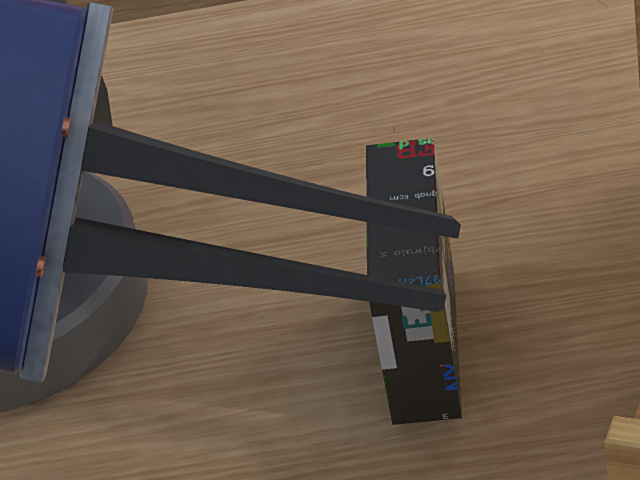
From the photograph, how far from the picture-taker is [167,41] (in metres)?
1.062

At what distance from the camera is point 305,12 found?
41.82 inches

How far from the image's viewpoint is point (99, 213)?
910 mm

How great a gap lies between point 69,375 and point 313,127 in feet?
0.622

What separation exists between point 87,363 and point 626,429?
28.7 centimetres

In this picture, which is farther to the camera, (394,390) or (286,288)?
(394,390)

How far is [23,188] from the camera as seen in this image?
49.3 cm

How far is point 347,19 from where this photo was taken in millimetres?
1052

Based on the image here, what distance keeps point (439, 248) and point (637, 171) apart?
16.3 centimetres

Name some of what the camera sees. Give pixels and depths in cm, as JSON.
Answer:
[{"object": "box", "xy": [419, 260], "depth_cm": 79.4}]

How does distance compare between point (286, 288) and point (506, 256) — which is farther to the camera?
point (506, 256)

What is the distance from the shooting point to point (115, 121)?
1.018 m

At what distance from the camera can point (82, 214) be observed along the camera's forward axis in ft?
2.991

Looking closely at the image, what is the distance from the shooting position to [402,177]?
833 millimetres

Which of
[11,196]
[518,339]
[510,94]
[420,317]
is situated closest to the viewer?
[11,196]

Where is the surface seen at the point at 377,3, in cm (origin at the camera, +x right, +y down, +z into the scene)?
(2.9, -12.0, 105.8)

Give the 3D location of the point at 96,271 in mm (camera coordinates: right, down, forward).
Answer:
(-54, 8, 506)

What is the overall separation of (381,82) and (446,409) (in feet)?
0.756
